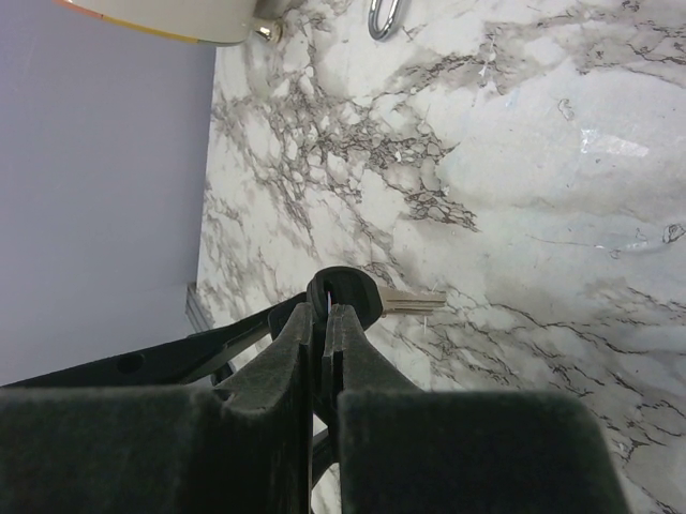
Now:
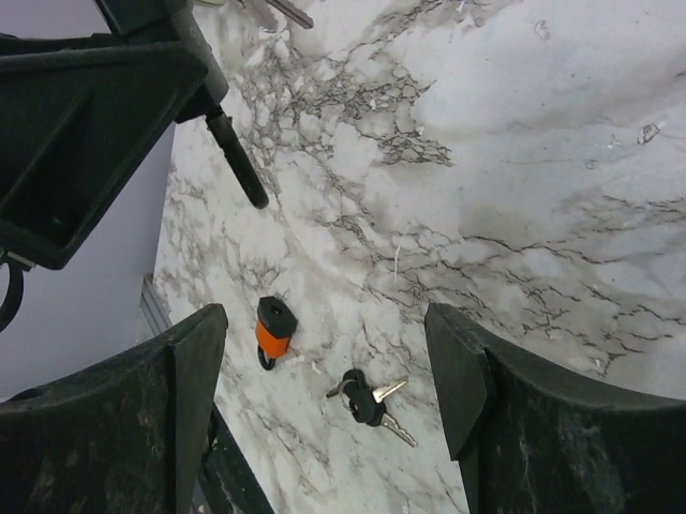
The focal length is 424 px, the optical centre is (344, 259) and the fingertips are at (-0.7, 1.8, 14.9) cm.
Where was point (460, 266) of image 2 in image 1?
[487, 330]
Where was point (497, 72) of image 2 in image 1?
[521, 145]
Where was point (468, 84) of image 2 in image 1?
[492, 152]
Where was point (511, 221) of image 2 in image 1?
[537, 296]
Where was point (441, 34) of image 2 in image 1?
[463, 96]
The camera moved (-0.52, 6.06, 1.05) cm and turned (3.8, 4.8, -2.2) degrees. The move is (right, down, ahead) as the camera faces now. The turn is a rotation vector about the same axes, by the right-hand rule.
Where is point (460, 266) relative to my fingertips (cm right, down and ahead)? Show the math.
Same point in image 1: (487, 330)
Lens distortion: small
Without the rotation = (487, 330) rotated by (-3.8, -4.8, 2.2) degrees = (447, 362)
Parallax in y = 362 - 266 = 96 px
Pixels from centre = 362 - 259 = 103 px
Depth = (focal length * move down - pixels from centre * move ahead) / parallax = (424 * 6.06 - 103 * 1.05) / 96 = (2569.44 - 108.15) / 96 = 2461.29 / 96 = 25.6 cm
Right of the camera = (x - centre x) * depth / focal length = (460 - 344) * 25.6 / 424 = 7.0 cm
Down from the camera = (y - centre y) * depth / focal length = (266 - 259) * 25.6 / 424 = 0.4 cm
From the fingertips = (right, down, depth) - fingertips = (7.0, 0.4, 25.6) - (-0.7, 1.8, 14.9) = (7.7, -1.4, 10.7) cm
Between the fingers? no
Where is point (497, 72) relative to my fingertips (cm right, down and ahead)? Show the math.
Same point in image 1: (521, 145)
Lens distortion: small
Without the rotation = (521, 145) rotated by (-3.8, -4.8, 2.2) degrees = (482, 184)
Parallax in y = 184 - 72 = 112 px
Pixels from centre = 184 - 259 = -75 px
Depth = (focal length * move down - pixels from centre * move ahead) / parallax = (424 * 6.06 - (-75) * 1.05) / 112 = (2569.44 - (-78.75)) / 112 = 2648.19 / 112 = 23.6 cm
Right of the camera: about 8.7 cm
Down from the camera: about -10.6 cm
From the fingertips = (right, down, depth) - fingertips = (8.7, -10.6, 23.6) - (-0.7, 1.8, 14.9) = (9.4, -12.4, 8.7) cm
Between the fingers? no
